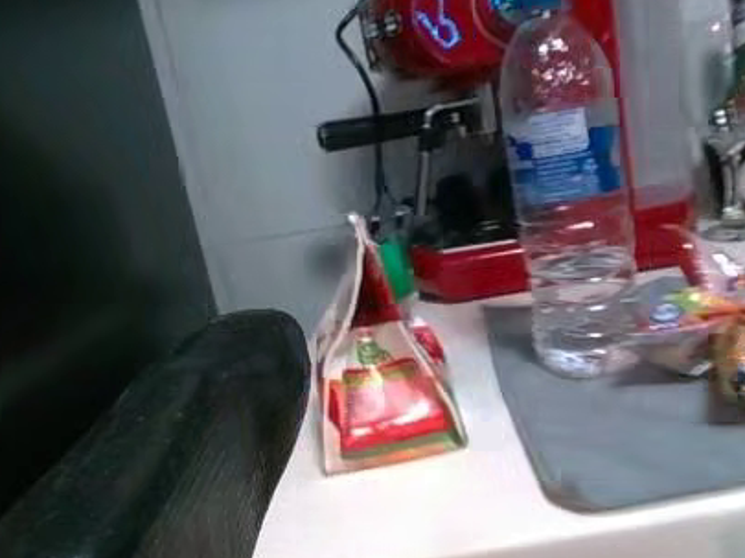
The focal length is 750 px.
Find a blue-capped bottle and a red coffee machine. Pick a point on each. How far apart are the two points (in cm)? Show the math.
Blue-capped bottle: pixel (560, 113), depth ≈ 38.7 cm
Red coffee machine: pixel (438, 17), depth ≈ 57.0 cm
Offset across the image ≈ 13.4 cm
Depth offset = 57.0 - 38.7 = 18.3 cm
Distance = √(offset across the image² + depth offset²) = √(13.4² + 18.3²) = 22.7 cm
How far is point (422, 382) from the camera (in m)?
0.357
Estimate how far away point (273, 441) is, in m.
0.089
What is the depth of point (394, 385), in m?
0.353
